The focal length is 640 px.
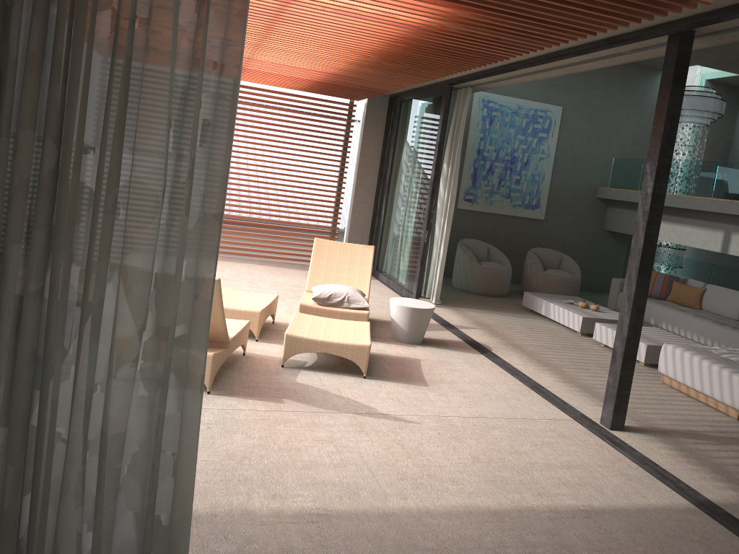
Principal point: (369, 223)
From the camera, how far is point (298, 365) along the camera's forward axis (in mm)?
5250

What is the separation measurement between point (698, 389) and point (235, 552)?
4687mm

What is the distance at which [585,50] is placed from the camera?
5.41 m

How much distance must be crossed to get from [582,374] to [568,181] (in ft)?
20.1

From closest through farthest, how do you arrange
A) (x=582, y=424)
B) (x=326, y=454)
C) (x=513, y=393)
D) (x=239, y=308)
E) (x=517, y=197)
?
(x=326, y=454), (x=582, y=424), (x=513, y=393), (x=239, y=308), (x=517, y=197)

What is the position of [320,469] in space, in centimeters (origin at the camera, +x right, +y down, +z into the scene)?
(-27, 135, 351)

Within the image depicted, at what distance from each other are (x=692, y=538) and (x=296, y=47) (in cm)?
519

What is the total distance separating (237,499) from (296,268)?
6.97 meters

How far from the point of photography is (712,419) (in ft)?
17.5

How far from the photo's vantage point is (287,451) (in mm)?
3670

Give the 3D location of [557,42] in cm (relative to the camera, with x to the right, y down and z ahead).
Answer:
(136, -131, 462)

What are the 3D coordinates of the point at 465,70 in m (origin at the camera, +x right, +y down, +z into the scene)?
(0.95, -1.52, 6.32)

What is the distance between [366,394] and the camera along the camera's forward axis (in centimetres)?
480

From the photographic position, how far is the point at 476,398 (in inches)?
199

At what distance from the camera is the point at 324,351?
16.8ft

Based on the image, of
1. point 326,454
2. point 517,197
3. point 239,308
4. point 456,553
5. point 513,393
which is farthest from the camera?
point 517,197

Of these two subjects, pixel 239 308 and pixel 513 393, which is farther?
pixel 239 308

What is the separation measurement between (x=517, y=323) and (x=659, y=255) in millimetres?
4521

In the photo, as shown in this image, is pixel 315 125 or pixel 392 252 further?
pixel 315 125

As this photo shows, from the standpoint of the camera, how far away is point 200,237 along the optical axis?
6.18 ft

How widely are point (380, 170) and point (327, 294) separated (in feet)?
15.3

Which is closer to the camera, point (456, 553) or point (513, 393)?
point (456, 553)

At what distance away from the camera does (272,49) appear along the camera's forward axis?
667cm
